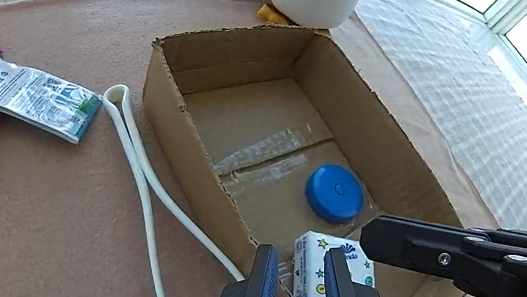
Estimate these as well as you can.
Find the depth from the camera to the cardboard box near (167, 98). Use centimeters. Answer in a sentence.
Seen from the camera, the cardboard box near (167, 98) lies at a depth of 19.6 centimeters.
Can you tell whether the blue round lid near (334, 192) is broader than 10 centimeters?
no
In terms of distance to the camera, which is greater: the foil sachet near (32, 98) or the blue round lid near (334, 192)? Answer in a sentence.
In this photo, of the foil sachet near (32, 98) and the blue round lid near (334, 192), the more distant one is the blue round lid.
